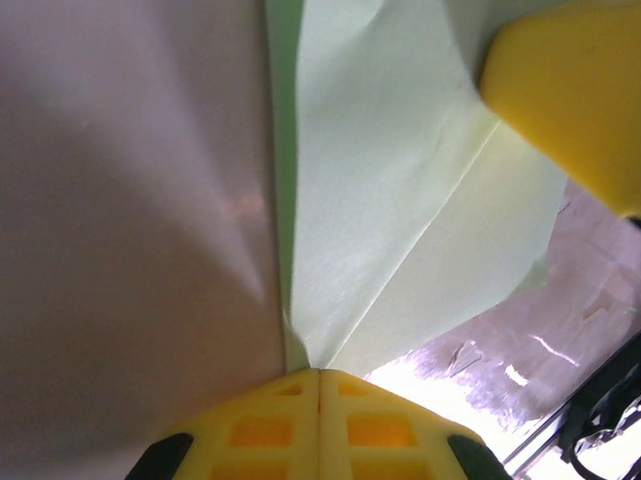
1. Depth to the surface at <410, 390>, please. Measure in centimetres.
Approximately 12.2 centimetres
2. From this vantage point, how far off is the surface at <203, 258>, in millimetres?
Approximately 65 millimetres
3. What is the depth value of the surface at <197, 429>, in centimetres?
Approximately 6.6 centimetres
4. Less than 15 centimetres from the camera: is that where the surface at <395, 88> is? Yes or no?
Yes
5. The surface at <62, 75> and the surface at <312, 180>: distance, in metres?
Approximately 0.037 metres
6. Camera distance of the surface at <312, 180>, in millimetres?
Approximately 69 millimetres
